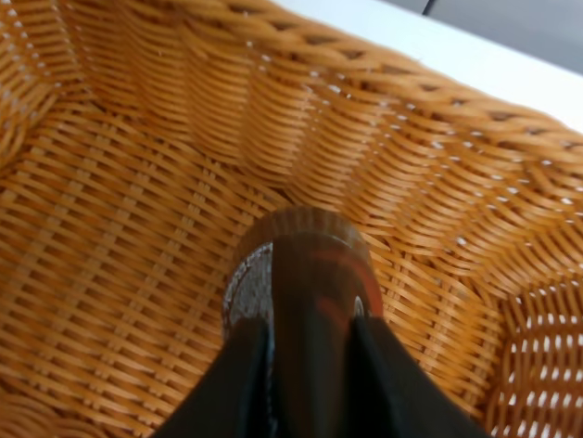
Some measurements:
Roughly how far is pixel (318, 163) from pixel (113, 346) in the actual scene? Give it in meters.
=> 0.110 m.
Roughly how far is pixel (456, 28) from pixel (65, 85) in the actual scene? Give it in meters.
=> 0.214 m.
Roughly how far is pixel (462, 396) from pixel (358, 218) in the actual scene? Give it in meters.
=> 0.084 m.
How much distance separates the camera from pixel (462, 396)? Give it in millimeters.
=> 231 mm.
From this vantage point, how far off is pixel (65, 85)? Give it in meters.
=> 0.245 m.
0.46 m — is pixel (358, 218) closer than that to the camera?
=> Yes.
